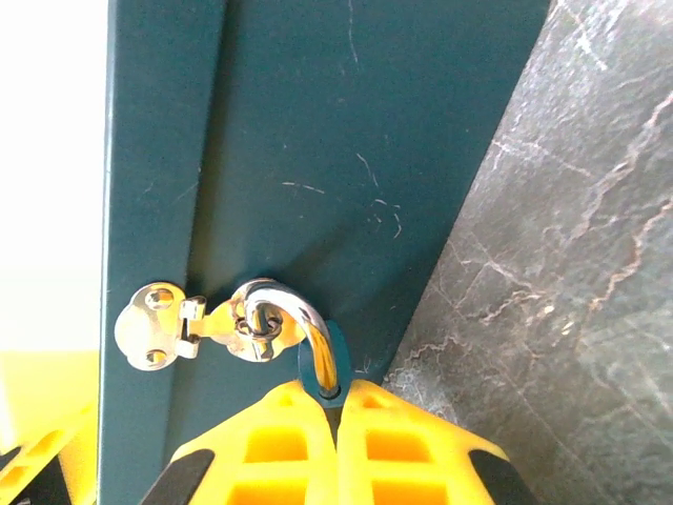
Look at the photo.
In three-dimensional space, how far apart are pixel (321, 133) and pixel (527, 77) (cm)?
4.4 cm
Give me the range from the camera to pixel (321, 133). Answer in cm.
8.1 cm
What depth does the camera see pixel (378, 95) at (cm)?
8.0 cm
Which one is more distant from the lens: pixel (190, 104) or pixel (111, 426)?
pixel (111, 426)
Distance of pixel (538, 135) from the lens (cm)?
8.0 cm
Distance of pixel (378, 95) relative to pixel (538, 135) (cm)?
3.2 cm
